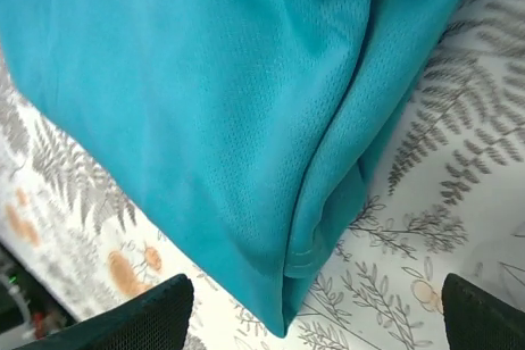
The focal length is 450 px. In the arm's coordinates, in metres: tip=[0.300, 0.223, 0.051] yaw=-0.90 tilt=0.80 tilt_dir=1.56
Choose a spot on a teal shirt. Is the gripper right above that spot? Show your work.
Teal shirt: pixel (234, 82)
Spot straight below the gripper: (379, 244)
Offset right in the image ≈ -0.034 m
Offset up in the image ≈ 0.062 m
Image right, in the arm's axes = (cos(yaw), sin(yaw)) = (cos(-0.90), sin(-0.90)) = (0.622, -0.783)
Image up, in the arm's axes = (-sin(yaw), cos(yaw)) = (0.783, 0.622)
Move = offset right × image right + offset up × image up = -0.034 × (0.622, -0.783) + 0.062 × (0.783, 0.622) = (0.027, 0.065) m
Target = tip + move = (0.300, 0.223) + (0.027, 0.065) = (0.327, 0.288) m
Length of the move = √(0.027² + 0.065²) = 0.070 m
Lined up (within 0.02 m)? 0.070 ≥ 0.02, so no
